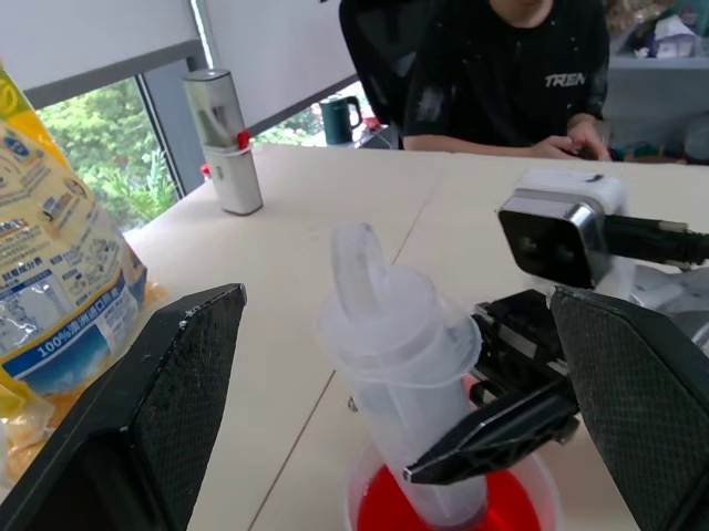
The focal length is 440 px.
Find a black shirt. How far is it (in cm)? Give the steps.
Position in the image: (495, 83)
Edges: (413, 73), (606, 73)
Size in pixels = 606 − 413 = 193 px
Real size ≈ 41.2 cm
Distance from the camera = focal length × real size ÷ size in pixels = 440 × 41.2 ÷ 193 = 93.9 cm
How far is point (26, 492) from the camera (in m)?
0.051
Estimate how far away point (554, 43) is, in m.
0.873
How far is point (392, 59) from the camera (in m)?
1.113
